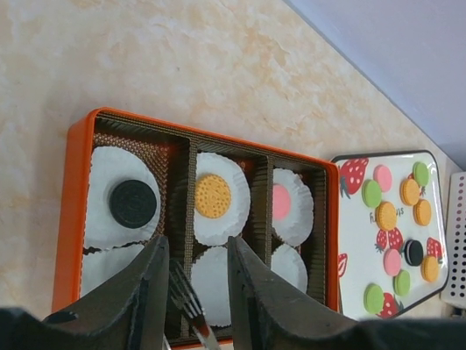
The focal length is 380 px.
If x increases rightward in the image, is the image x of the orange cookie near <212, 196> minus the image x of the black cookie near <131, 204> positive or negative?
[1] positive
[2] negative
[1] positive
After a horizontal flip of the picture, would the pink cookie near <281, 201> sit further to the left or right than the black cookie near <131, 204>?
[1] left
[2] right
[1] left
